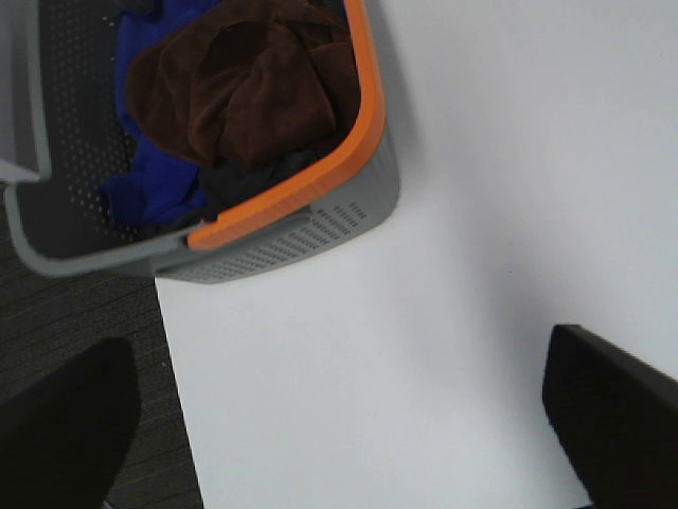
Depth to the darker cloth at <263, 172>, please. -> 433 millimeters
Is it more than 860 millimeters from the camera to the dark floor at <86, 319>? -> yes
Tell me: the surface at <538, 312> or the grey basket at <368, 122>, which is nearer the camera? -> the grey basket at <368, 122>
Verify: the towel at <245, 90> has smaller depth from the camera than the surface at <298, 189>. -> no
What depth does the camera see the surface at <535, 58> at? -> 481 millimeters
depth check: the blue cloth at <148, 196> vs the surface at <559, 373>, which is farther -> the blue cloth at <148, 196>
